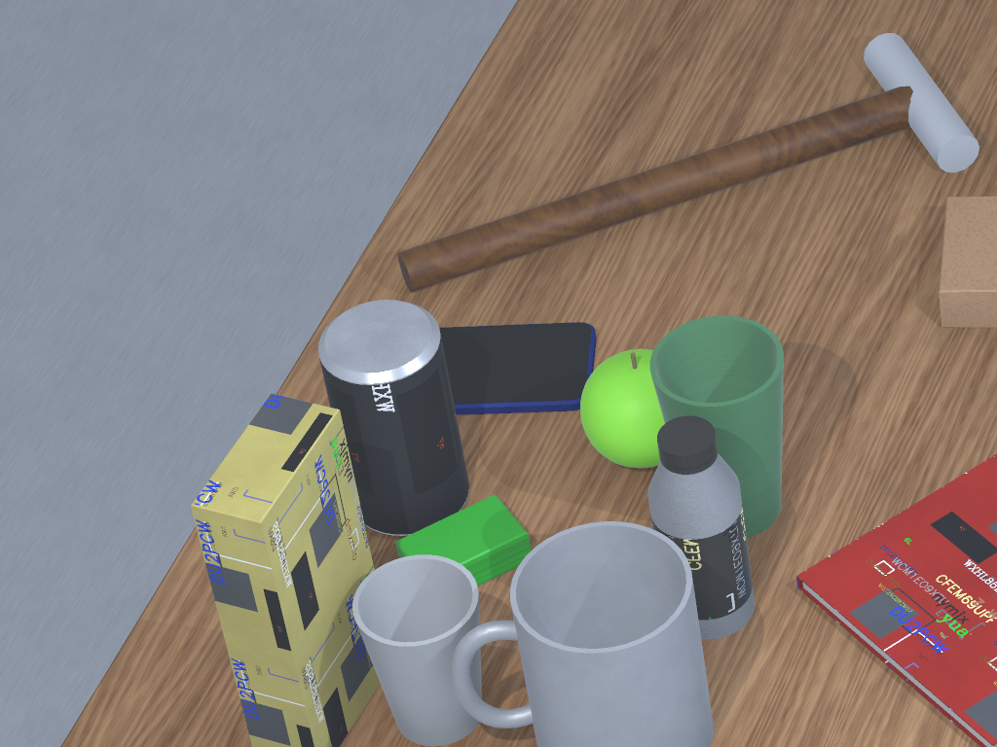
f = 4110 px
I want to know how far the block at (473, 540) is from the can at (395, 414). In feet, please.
0.3
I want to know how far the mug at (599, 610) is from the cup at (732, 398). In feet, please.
0.5
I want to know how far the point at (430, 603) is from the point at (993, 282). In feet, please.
1.3
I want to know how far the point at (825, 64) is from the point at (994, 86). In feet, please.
0.3
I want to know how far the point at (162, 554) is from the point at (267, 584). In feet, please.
4.1
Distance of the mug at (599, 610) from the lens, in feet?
7.0
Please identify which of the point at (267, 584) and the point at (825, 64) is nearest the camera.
point at (267, 584)
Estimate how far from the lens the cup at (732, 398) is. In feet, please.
7.3
